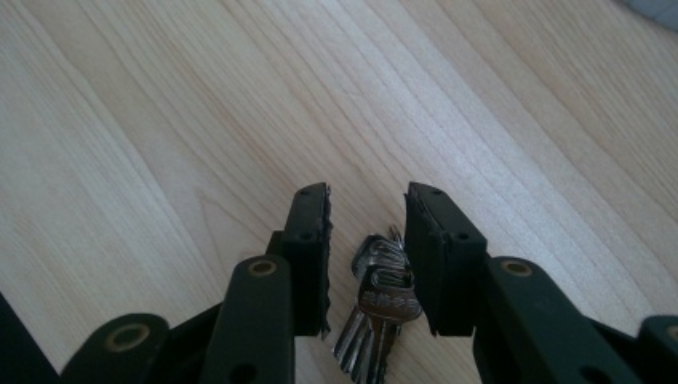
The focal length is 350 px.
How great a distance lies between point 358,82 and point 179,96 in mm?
75

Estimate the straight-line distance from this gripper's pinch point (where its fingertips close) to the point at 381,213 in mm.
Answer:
25

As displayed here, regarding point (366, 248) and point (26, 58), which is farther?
point (26, 58)

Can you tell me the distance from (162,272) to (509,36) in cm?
16.7

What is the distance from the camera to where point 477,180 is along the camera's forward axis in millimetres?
132

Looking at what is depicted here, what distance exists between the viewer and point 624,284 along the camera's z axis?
12.7 cm

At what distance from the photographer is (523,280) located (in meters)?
0.066

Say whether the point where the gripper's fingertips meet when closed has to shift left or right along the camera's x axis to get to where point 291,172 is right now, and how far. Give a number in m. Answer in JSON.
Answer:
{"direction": "left", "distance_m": 0.027}

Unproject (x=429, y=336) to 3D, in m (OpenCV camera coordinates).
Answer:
(0.035, 0.056, 0.134)

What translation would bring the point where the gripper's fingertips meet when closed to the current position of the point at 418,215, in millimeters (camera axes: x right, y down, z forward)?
(12, -2, -21)

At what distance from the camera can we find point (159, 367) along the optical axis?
52mm

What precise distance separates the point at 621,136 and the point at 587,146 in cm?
1.2

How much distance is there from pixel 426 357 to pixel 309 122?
102 millimetres

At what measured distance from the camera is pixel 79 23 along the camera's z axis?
14.9 centimetres

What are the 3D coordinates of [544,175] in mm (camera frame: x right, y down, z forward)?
(78, -7, 129)

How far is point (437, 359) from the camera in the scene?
0.133 m

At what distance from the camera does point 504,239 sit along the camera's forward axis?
13.1 centimetres

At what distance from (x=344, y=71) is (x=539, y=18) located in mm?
76

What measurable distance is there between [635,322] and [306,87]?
0.498 feet

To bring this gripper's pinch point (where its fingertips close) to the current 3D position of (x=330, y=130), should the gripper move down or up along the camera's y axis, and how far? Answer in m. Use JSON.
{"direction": "up", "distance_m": 0.033}

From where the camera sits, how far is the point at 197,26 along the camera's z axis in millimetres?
143

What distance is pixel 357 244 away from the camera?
0.136 m

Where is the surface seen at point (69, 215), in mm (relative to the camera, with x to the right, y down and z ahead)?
(-116, 10, 149)

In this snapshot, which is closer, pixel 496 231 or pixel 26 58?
pixel 496 231
